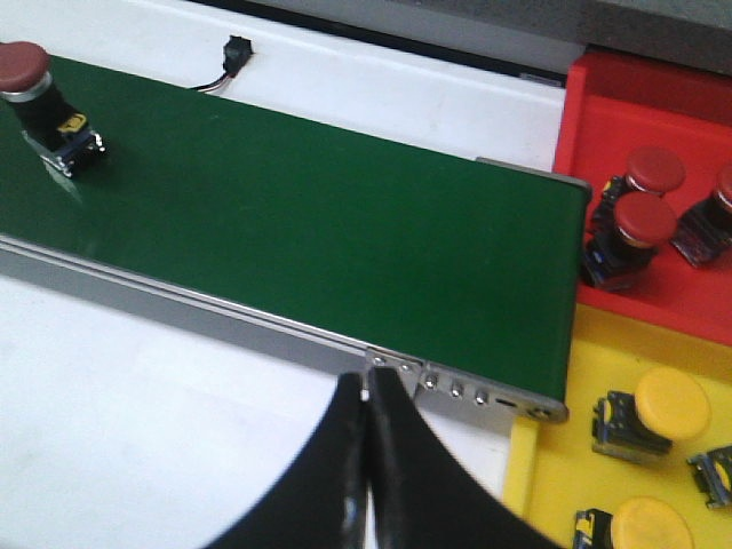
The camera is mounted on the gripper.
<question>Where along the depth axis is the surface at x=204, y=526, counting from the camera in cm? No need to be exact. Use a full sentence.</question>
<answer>Along the camera's viewing axis, the surface at x=204, y=526 is 33 centimeters out.</answer>
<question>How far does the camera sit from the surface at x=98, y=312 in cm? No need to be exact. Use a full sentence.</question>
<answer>In this image, the depth of the surface at x=98, y=312 is roughly 40 centimeters.</answer>
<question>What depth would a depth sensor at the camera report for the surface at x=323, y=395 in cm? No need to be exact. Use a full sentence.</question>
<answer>The distance between the lens and the surface at x=323, y=395 is 37 centimeters.</answer>
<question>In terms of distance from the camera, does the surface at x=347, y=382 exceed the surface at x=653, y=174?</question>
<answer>nope</answer>
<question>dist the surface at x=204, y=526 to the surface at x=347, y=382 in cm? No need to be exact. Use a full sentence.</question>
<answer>A string stretched from the surface at x=204, y=526 to the surface at x=347, y=382 would measure 27 centimeters.</answer>
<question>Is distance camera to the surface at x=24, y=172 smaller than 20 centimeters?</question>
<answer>nope</answer>
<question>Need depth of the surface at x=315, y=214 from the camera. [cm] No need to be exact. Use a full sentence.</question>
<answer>From the lens, the surface at x=315, y=214 is about 36 centimeters away.</answer>
